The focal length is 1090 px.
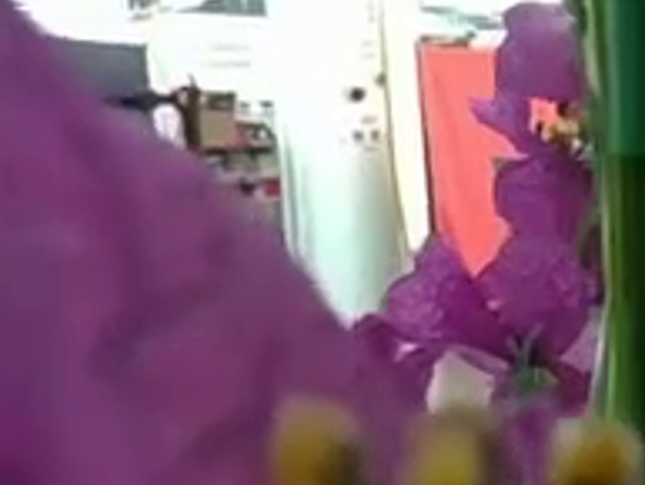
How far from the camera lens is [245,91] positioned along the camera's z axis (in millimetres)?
5898

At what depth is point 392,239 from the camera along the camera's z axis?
5922mm

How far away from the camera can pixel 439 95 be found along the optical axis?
5.773 m

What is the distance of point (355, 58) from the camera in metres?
5.913

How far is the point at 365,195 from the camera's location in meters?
5.936

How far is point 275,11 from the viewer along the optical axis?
594.1cm
